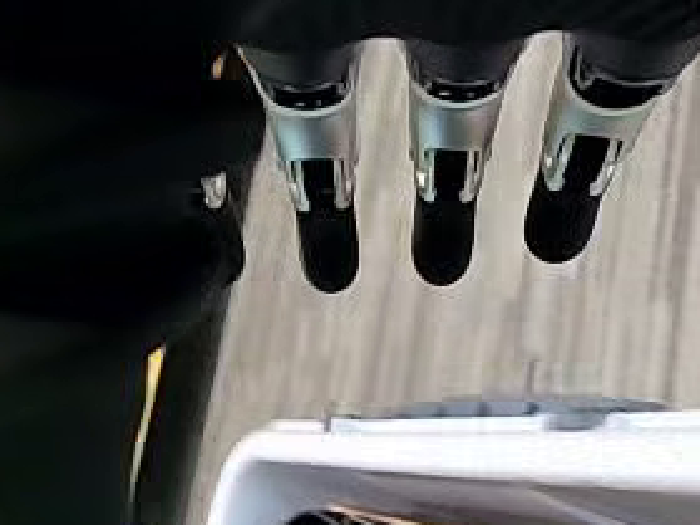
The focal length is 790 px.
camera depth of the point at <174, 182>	2.5 inches.
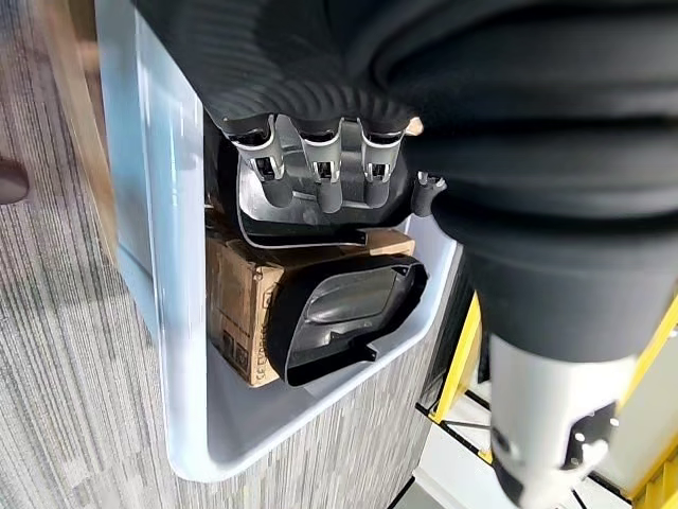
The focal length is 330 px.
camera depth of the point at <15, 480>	21.9 inches.
